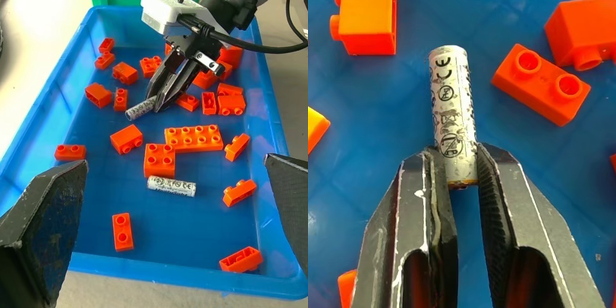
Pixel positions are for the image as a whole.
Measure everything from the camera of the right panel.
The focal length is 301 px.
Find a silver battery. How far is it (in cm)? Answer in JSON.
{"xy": [450, 103], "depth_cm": 9.5}
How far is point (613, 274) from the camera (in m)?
0.093
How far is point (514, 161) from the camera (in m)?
0.079
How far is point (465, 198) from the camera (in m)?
0.103
